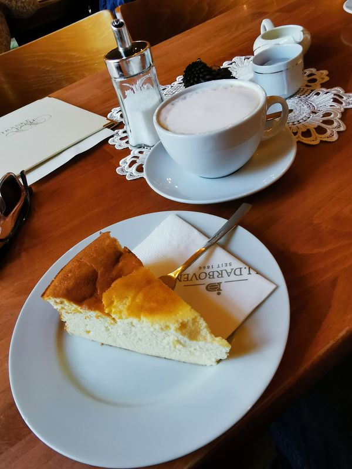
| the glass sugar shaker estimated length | 14.0 cm |
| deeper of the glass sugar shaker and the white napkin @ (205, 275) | the glass sugar shaker |
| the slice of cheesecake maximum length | 14.5 cm |
